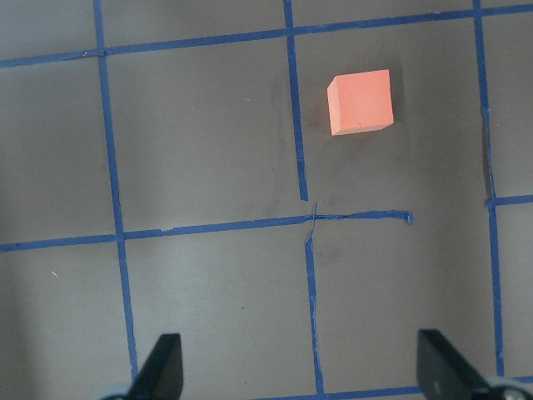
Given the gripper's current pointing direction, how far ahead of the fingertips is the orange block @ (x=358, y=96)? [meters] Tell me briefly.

Something like 0.292 metres.

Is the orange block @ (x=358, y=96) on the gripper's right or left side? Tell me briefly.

The orange block @ (x=358, y=96)? right.

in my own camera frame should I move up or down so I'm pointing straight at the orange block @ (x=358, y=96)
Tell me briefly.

It's up.

